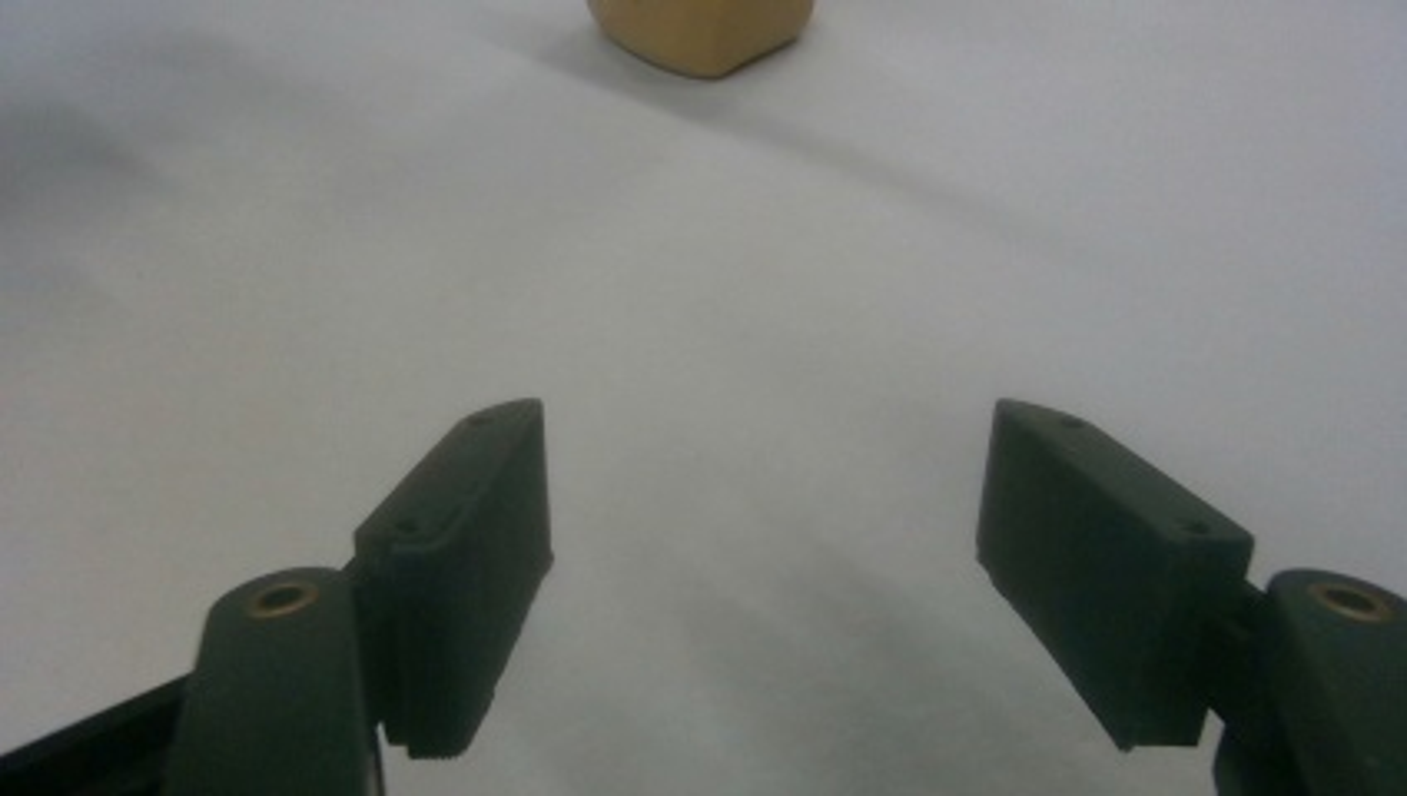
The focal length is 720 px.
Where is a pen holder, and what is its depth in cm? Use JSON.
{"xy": [701, 34], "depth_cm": 23.1}
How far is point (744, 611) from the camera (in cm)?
12.8
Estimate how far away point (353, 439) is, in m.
0.159
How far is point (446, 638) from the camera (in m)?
0.065
